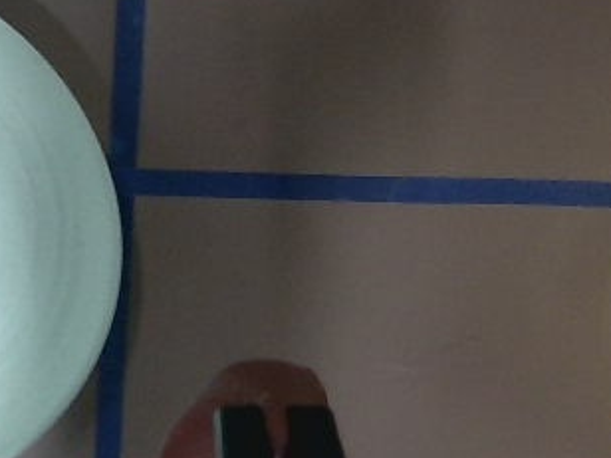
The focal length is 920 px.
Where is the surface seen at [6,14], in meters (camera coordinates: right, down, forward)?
(-0.100, -0.072, 0.295)

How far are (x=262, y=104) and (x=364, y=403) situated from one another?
12.7cm

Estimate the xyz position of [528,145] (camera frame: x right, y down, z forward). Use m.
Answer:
(0.081, -0.031, 0.346)

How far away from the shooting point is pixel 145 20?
30.5 cm

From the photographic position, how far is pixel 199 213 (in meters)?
0.332

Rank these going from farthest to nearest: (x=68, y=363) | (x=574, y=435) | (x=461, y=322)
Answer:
1. (x=574, y=435)
2. (x=461, y=322)
3. (x=68, y=363)

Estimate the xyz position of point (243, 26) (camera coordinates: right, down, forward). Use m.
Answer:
(-0.021, -0.070, 0.311)

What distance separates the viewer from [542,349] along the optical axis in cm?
37.7

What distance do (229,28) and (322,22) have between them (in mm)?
33

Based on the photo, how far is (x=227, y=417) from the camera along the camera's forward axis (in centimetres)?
15.7

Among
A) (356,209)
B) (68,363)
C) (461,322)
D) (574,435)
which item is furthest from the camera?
(574,435)

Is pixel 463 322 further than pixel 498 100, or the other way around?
pixel 463 322

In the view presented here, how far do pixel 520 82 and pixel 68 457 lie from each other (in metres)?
0.221

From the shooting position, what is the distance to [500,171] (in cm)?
34.7

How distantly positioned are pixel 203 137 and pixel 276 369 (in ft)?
0.534

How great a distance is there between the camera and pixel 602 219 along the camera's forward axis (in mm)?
362

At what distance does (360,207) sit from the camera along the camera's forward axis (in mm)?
343

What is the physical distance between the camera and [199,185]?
1.078 ft

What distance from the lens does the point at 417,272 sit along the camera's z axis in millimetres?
356

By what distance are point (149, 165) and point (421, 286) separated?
0.372 feet

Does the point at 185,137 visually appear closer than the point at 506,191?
Yes

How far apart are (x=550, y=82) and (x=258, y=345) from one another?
5.70 inches

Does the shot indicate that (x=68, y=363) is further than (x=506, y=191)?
No
